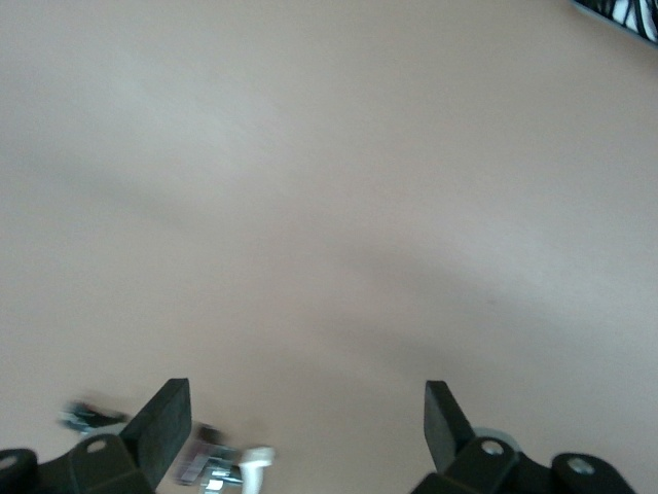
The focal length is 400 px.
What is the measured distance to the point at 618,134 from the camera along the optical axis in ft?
1.361

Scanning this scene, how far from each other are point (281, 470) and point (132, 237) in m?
0.316

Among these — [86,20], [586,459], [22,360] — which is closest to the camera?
[586,459]

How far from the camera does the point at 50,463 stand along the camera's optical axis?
105 millimetres

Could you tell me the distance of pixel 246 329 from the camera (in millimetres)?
440

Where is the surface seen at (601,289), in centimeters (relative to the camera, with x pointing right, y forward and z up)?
(30.1, 44.1, -4.3)

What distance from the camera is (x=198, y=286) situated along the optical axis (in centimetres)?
43.2

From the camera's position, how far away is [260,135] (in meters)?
0.409

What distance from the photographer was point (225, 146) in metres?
0.410

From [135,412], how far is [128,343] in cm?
8.3

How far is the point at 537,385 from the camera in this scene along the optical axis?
45.6cm

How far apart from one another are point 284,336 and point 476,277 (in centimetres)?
22.1

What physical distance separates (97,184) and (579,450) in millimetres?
622

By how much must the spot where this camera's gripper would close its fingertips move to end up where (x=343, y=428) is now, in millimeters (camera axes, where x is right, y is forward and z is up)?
(24, 295, -143)

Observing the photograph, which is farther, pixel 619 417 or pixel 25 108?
pixel 619 417

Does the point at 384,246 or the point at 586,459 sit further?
the point at 384,246

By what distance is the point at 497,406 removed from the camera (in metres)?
0.459

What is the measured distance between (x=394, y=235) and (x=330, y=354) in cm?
15.0

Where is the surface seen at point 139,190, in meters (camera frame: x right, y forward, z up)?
(-0.202, 0.415, 0.063)

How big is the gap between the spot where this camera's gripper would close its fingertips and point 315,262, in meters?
0.271

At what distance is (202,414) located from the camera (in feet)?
1.490

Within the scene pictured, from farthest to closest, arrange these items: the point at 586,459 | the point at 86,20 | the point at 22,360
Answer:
the point at 22,360 → the point at 86,20 → the point at 586,459

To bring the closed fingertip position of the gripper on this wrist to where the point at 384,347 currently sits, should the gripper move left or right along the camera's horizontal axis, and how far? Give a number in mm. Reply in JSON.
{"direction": "right", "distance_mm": 68}

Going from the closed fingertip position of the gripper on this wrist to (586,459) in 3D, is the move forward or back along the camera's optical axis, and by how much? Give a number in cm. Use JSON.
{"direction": "back", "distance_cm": 6.8}

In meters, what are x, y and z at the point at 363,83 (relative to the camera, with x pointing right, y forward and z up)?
(0.032, 0.403, 0.170)

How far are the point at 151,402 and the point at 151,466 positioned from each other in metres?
0.019

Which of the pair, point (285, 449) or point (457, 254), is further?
point (285, 449)
